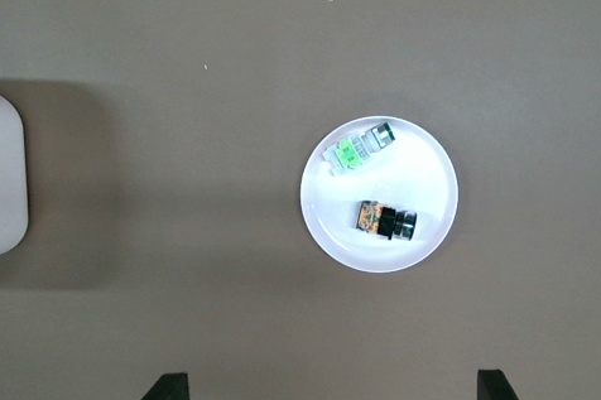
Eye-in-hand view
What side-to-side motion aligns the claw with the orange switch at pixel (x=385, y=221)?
Right 0.038 m
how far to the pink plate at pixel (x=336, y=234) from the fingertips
0.424 m
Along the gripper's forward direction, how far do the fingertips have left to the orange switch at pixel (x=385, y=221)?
0.397 m
